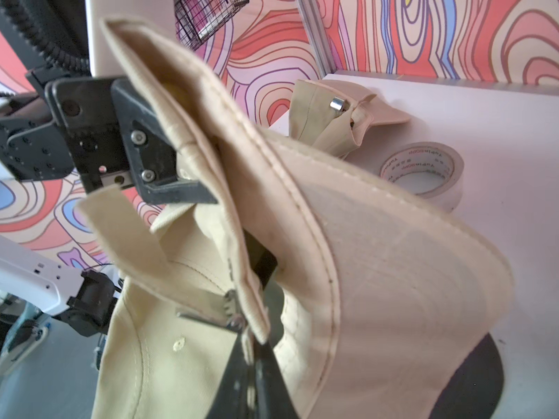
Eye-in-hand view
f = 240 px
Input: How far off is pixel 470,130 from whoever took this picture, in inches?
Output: 15.3 in
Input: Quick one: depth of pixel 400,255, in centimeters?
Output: 8.2 cm
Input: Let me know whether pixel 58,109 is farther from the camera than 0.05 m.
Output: yes
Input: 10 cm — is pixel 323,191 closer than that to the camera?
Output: yes
